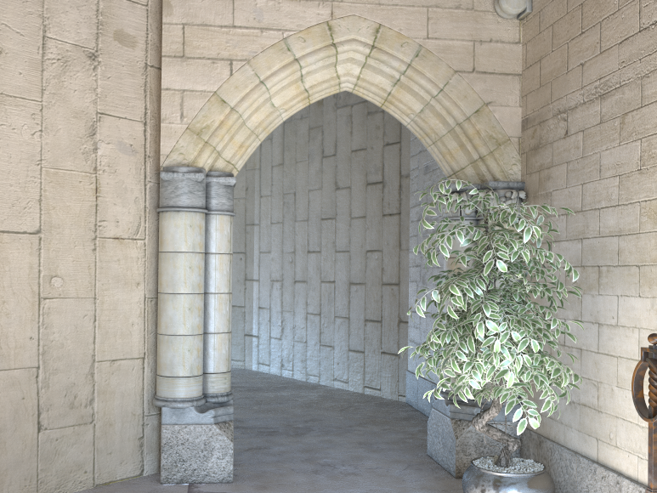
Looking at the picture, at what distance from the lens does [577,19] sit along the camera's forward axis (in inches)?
154

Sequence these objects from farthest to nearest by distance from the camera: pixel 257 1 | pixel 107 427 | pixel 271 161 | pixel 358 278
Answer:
1. pixel 271 161
2. pixel 358 278
3. pixel 257 1
4. pixel 107 427

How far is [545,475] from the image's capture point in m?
3.34

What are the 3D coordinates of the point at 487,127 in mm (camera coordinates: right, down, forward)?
(942, -703, 4530)

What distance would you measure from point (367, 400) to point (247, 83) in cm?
371

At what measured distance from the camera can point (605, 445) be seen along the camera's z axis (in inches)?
139

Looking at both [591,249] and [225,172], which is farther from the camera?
[225,172]

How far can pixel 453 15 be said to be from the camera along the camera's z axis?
4.52 meters

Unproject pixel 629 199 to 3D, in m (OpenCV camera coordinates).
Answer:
(1.33, -0.21, 3.38)

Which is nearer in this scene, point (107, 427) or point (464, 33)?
point (107, 427)

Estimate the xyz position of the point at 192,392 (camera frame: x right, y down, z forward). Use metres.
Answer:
(-0.76, 0.82, 4.17)

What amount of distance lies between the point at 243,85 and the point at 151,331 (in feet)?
4.97

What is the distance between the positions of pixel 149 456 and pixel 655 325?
9.15ft

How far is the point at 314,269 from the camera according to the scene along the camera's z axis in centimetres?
821

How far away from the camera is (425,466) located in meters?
4.64

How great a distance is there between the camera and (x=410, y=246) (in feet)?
23.0

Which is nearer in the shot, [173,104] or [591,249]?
[591,249]

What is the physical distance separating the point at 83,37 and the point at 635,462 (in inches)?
135

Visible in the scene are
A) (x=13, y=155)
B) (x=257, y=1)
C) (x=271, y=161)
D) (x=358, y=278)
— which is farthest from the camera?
(x=271, y=161)

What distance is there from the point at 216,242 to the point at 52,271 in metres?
0.94

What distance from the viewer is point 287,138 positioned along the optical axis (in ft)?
28.6

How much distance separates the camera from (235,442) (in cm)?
518

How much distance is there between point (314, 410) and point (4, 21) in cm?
406
